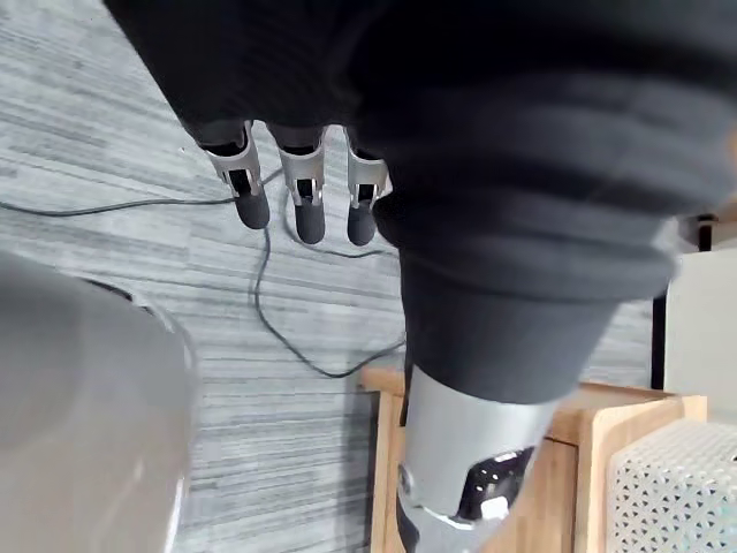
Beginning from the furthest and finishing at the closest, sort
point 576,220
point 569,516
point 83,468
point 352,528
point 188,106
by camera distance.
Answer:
point 352,528 → point 569,516 → point 83,468 → point 188,106 → point 576,220

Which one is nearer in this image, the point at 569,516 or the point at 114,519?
the point at 114,519

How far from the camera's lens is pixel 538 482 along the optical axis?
15.46 inches

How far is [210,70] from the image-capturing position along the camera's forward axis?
0.068 metres

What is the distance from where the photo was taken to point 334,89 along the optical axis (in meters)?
0.066

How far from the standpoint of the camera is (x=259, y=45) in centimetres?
6.1

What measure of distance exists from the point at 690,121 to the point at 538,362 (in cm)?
4.6

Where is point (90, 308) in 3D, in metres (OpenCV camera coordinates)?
(-0.160, 0.011, 0.195)

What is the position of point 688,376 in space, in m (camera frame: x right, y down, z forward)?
(1.215, 0.342, 1.347)

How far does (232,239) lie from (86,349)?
40.7 centimetres

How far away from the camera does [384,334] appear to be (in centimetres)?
71.4

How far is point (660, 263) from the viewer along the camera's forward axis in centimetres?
6.3

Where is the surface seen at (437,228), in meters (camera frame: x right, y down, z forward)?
(0.011, -0.010, 0.061)

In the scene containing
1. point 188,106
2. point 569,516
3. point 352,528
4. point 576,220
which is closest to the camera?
point 576,220

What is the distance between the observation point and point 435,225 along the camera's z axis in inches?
2.40

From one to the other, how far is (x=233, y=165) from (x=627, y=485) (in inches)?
16.96

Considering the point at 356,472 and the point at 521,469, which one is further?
the point at 356,472

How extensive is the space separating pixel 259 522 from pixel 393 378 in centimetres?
31.4

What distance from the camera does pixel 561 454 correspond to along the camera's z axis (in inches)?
14.68

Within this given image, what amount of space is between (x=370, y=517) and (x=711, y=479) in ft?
1.859

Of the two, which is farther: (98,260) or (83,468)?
(98,260)

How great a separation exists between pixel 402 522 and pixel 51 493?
5.94 inches

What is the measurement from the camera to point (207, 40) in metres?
0.062
